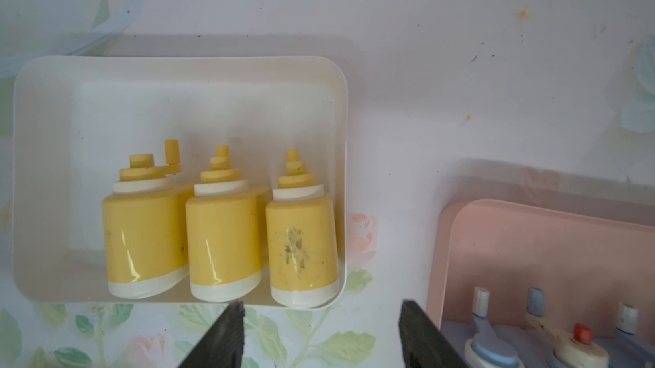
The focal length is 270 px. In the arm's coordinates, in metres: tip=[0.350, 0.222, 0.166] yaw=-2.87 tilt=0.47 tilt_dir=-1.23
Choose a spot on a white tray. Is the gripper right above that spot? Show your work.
White tray: pixel (99, 110)
Spot straight below the gripper: (327, 245)
Error right in the picture ≈ -0.220 m
Error up in the picture ≈ 0.094 m
Picture right, in the arm's axes = (cos(yaw), sin(yaw)) = (cos(-2.87), sin(-2.87)) = (-0.963, -0.268)
Picture up, in the arm's axes = (-sin(yaw), cos(yaw)) = (0.268, -0.963)
Move = error right · picture right + error up · picture up = -0.220 · (-0.963, -0.268) + 0.094 · (0.268, -0.963) = (0.237, -0.032) m
New position = tip + move = (0.350, 0.222) + (0.237, -0.032) = (0.587, 0.190) m
Distance to move = √(0.237² + (-0.032)²) = 0.239 m
Lined up (within 0.02 m)? 0.239 ≥ 0.02, so no
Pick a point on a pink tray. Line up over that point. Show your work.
Pink tray: pixel (505, 246)
Spot straight below the gripper: (327, 245)
Error right in the picture ≈ 0.160 m
Error up in the picture ≈ -0.022 m
Picture right, in the arm's axes = (cos(yaw), sin(yaw)) = (cos(-2.87), sin(-2.87)) = (-0.963, -0.268)
Picture up, in the arm's axes = (-sin(yaw), cos(yaw)) = (0.268, -0.963)
Move = error right · picture right + error up · picture up = 0.160 · (-0.963, -0.268) + (-0.022) · (0.268, -0.963) = (-0.160, -0.022) m
New position = tip + move = (0.350, 0.222) + (-0.160, -0.022) = (0.190, 0.200) m
Distance to move = √((-0.160)² + (-0.022)²) = 0.162 m
Lined up before moving (within 0.02 m)? 0.162 ≥ 0.02, so no
